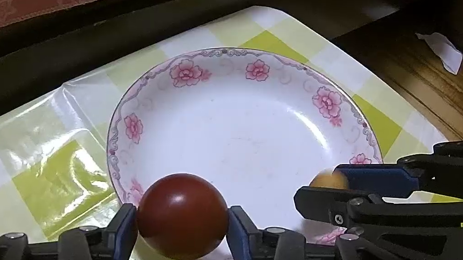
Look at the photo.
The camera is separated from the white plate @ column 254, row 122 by 25.0 cm.
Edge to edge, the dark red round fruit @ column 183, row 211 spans 3.6 cm.
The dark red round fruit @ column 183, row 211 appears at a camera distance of 12.5 cm.
